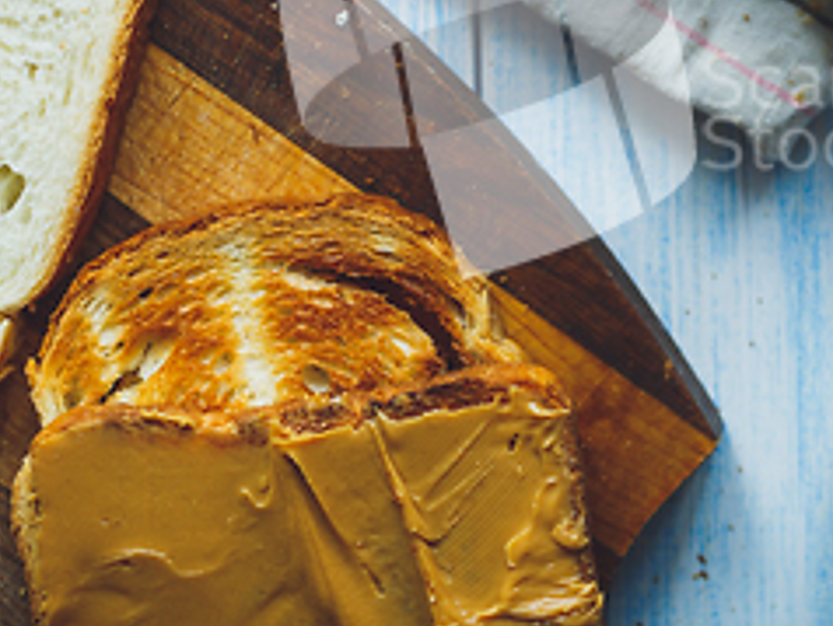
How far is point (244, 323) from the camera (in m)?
0.475
